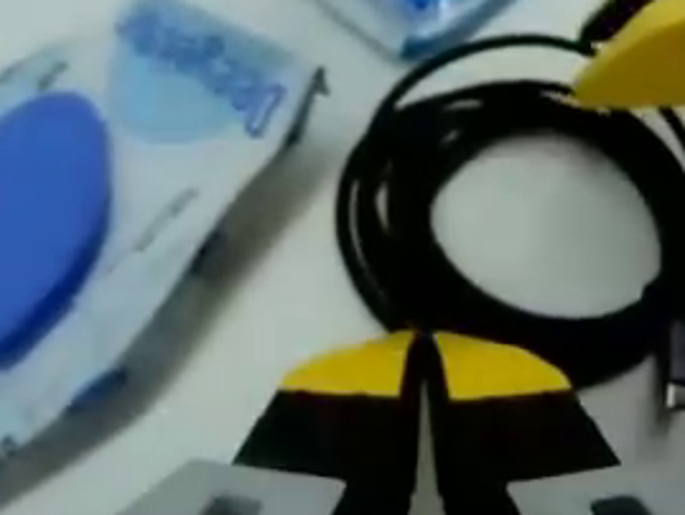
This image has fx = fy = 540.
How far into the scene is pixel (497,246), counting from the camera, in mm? 150 mm, roughly.
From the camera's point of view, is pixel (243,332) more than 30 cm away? Nope
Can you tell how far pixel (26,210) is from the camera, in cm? Pixel (26,210) sits about 14.0 cm away.
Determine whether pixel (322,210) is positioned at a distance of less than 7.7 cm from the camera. Nope
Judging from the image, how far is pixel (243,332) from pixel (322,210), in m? My estimate is 0.042 m.
